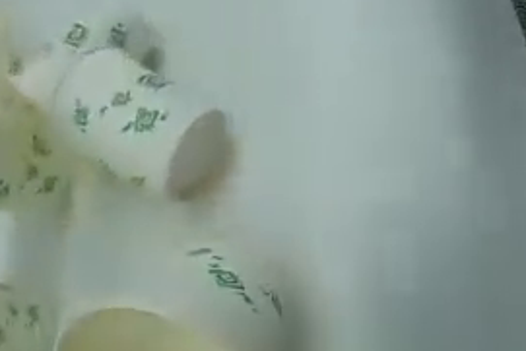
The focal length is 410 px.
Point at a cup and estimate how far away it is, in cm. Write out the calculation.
Position in the image: (115, 111)
Endpoints: (110, 169), (165, 80)
Span in pixels = sqrt((165 - 110)**2 + (169 - 80)**2) = 105 px
Actual span ~ 5.3 cm
Depth = focal length * actual span / span in pixels = 410 * 5.3 / 105 = 20.7 cm
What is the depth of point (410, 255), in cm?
18.9
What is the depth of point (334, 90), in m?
0.220
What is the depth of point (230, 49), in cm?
24.8
